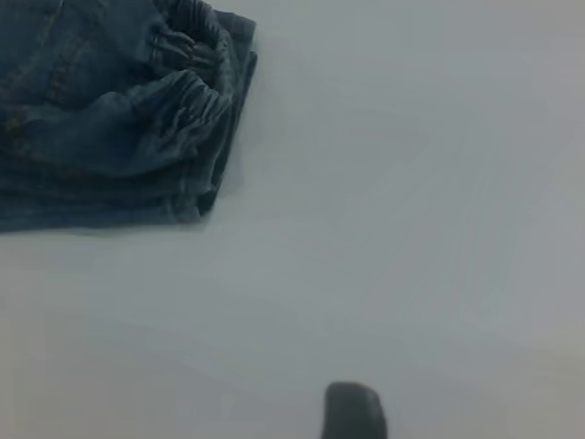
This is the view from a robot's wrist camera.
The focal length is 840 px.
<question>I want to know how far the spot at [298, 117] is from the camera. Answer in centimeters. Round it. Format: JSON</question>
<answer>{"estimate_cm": 63}</answer>
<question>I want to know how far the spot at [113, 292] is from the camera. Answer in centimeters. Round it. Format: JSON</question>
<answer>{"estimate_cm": 53}</answer>
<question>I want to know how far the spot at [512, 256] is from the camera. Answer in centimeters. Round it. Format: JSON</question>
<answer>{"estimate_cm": 55}</answer>
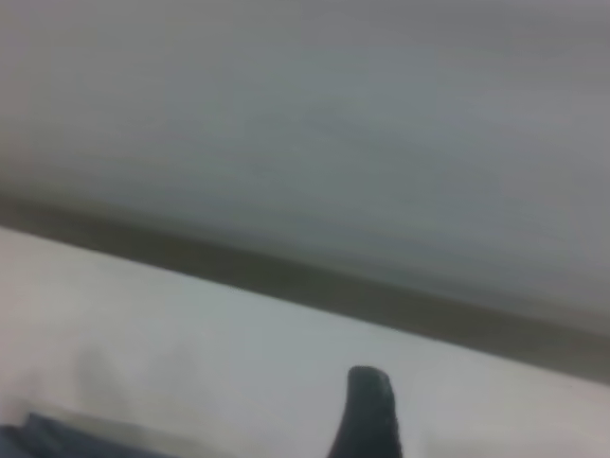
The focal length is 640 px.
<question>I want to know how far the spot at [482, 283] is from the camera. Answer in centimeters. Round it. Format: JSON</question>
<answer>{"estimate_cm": 55}</answer>
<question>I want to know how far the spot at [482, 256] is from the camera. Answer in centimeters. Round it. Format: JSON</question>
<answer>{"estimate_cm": 52}</answer>
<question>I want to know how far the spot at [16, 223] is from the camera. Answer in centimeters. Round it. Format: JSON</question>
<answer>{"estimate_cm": 65}</answer>
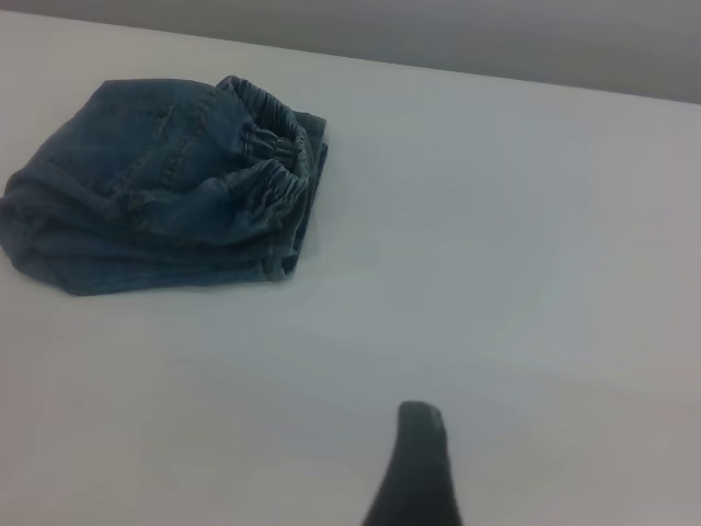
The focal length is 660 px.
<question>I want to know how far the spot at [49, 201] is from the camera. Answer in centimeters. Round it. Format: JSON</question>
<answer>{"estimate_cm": 56}</answer>
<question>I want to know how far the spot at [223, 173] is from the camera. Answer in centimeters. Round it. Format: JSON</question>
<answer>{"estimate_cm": 57}</answer>
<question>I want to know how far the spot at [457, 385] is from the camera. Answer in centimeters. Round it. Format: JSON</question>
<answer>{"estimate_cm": 50}</answer>
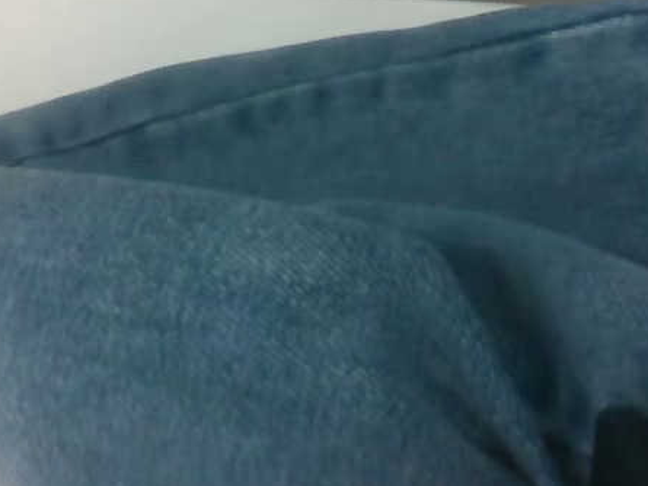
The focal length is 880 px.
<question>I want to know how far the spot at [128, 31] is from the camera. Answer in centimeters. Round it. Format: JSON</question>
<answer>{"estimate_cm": 37}</answer>
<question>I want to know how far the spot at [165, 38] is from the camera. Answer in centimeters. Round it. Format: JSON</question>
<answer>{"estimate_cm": 36}</answer>
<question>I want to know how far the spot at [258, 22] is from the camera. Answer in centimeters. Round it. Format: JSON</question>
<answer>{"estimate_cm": 34}</answer>
